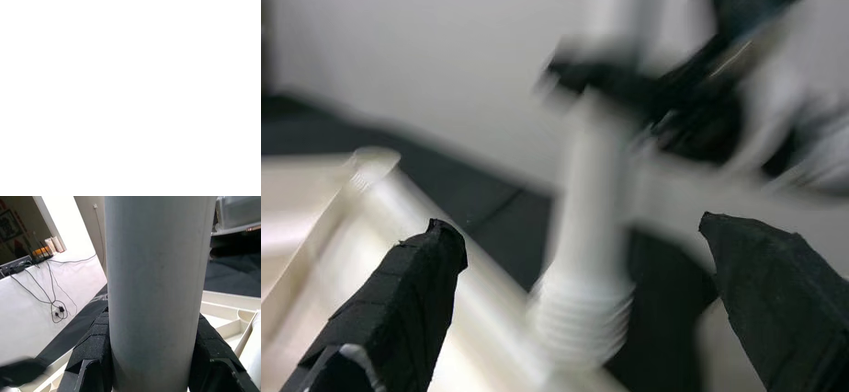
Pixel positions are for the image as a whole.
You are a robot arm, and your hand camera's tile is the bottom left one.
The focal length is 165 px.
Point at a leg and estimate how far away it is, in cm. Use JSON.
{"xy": [157, 277], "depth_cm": 5.3}
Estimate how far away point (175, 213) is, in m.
0.051
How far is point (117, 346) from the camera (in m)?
0.062
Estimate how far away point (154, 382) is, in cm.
6.2
